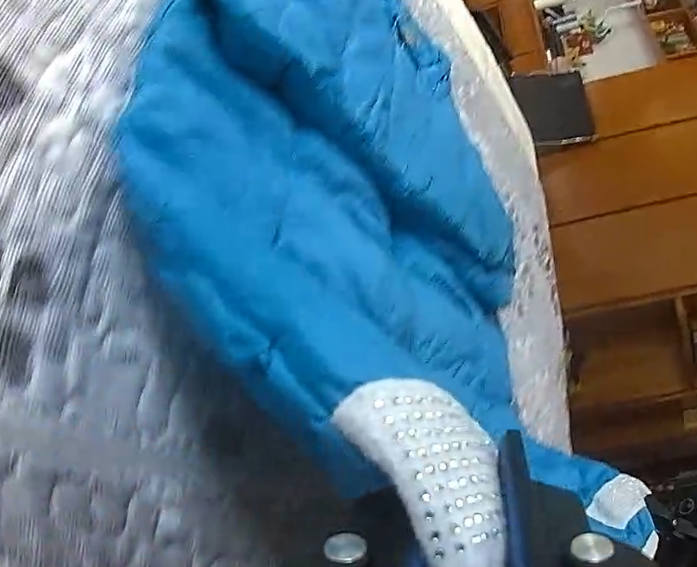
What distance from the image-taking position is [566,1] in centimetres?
291.9

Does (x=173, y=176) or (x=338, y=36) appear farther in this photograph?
(x=338, y=36)

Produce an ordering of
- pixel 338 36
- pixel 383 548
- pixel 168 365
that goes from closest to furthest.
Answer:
pixel 383 548
pixel 168 365
pixel 338 36

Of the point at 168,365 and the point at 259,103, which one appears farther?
the point at 259,103

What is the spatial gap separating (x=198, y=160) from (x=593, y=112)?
228.6 centimetres

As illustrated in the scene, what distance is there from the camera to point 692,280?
1.597 meters

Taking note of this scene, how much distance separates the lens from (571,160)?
6.750 feet

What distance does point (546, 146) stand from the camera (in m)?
2.065

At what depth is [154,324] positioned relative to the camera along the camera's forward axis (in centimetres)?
21.7

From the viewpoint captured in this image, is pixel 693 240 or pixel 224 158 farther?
pixel 693 240

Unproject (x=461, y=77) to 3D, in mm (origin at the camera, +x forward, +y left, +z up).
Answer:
(700, -148, 294)

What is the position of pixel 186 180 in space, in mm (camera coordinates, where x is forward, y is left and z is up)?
(213, 69, 43)

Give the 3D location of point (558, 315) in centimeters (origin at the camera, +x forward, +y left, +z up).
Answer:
(92.9, -38.9, -5.8)

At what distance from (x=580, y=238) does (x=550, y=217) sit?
167mm

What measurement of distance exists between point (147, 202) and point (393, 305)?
0.180m

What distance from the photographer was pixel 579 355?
202.9 centimetres

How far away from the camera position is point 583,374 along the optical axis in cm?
200.0

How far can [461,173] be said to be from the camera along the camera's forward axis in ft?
1.552

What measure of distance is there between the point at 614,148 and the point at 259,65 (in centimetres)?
209.4

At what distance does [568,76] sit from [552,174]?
53.5 centimetres

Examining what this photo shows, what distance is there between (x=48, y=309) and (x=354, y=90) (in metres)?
0.226

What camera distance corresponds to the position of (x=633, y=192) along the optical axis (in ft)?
6.058

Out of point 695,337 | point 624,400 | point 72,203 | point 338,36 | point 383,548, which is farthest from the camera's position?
point 624,400
